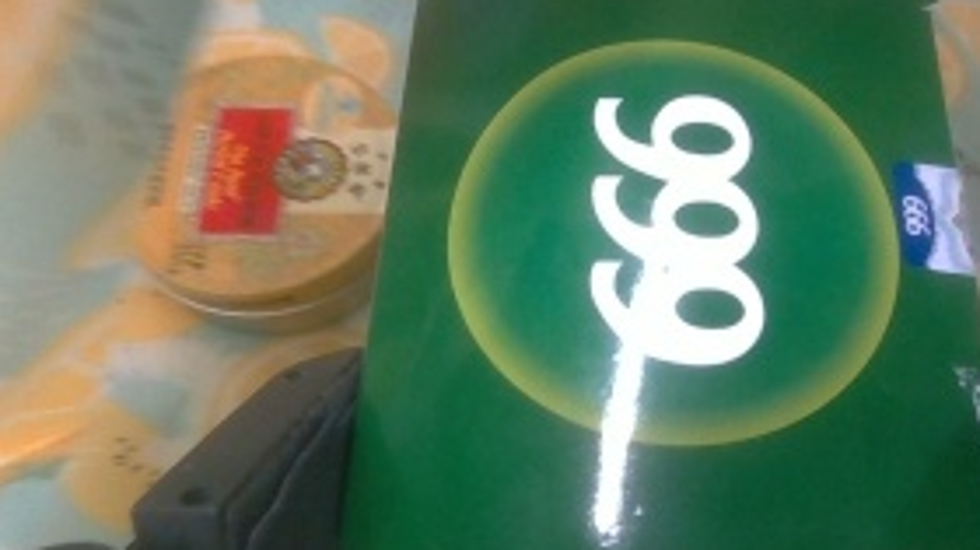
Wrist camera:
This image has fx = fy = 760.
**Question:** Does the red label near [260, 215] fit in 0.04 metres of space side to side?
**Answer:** yes

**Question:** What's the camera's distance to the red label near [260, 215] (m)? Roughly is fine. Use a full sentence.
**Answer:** The camera is separated from the red label near [260, 215] by 0.19 metres.

